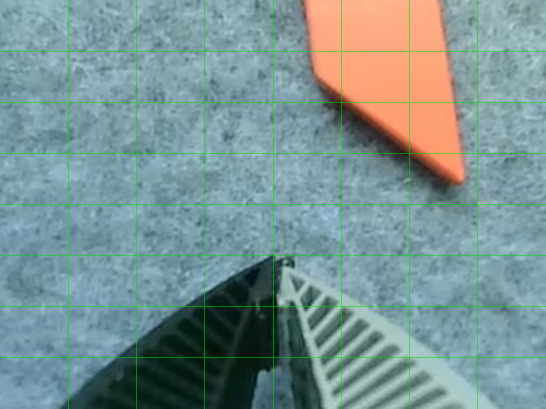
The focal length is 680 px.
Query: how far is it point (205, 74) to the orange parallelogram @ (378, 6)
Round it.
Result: 4 centimeters.
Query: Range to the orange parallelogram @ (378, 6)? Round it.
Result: 13 centimeters.
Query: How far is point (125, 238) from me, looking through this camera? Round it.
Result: 14 centimeters.
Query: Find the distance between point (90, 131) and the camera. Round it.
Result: 14 centimeters.
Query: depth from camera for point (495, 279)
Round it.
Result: 13 centimeters.
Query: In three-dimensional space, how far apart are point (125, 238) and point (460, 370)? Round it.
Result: 7 centimeters.
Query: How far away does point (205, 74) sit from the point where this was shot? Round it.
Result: 14 centimeters.
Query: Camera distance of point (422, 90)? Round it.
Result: 12 centimeters.
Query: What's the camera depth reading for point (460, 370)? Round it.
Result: 13 centimeters.
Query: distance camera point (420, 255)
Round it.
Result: 13 centimeters.
